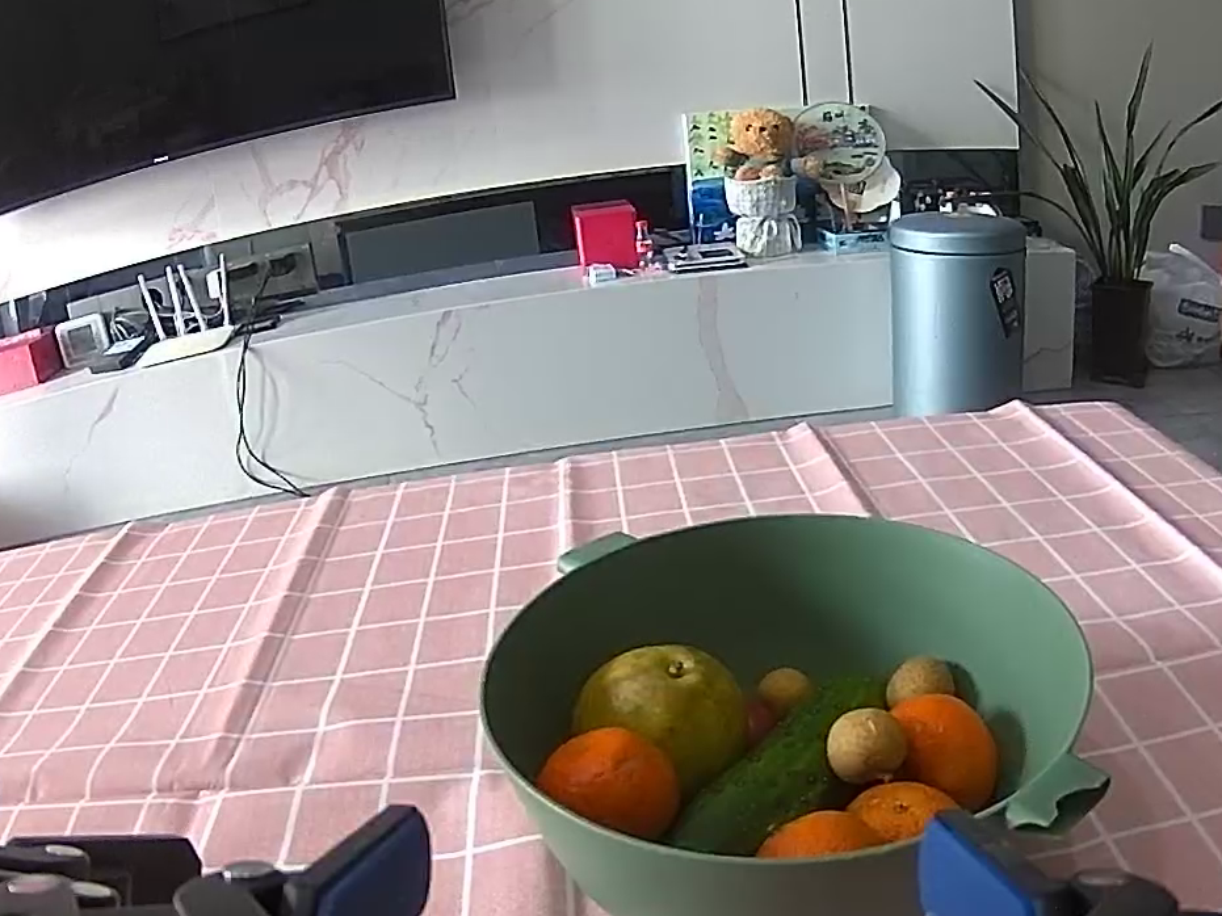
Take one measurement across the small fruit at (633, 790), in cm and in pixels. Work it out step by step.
Actual size ≈ 4.0 cm
Endpoints: (561, 746), (675, 816)
Size in the image = √((675 - 561)² + (816 - 746)²) = 134 px
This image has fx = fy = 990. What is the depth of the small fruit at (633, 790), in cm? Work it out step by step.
Depth = focal length · actual size / size in the image = 990 · 4.0 / 134 = 29.6 cm
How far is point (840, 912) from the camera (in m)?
0.244
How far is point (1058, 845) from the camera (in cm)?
32.6
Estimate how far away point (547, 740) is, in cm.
33.7
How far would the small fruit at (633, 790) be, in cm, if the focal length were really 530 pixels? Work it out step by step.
Depth = focal length · actual size / size in the image = 530 · 4.0 / 134 = 15.8 cm
